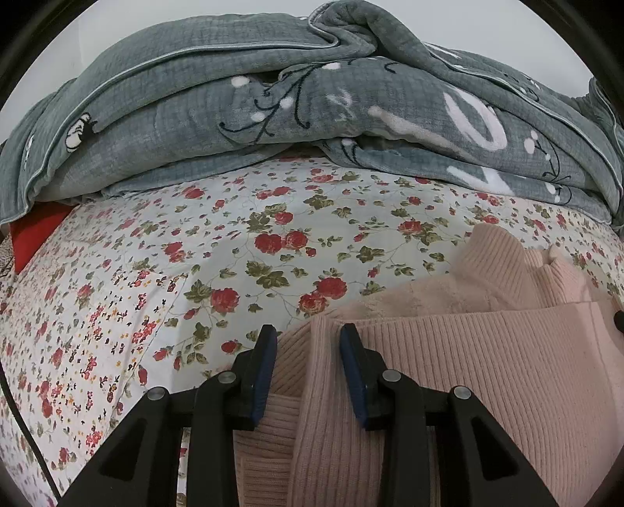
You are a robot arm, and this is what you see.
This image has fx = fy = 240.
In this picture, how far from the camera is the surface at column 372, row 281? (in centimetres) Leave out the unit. 15.3
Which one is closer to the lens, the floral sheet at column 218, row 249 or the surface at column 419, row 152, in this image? floral sheet at column 218, row 249
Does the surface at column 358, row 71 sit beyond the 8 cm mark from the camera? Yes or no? Yes
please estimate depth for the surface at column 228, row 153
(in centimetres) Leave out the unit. 26.7
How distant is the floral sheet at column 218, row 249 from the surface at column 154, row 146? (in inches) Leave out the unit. 7.3
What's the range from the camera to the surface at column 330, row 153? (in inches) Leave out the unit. 10.5
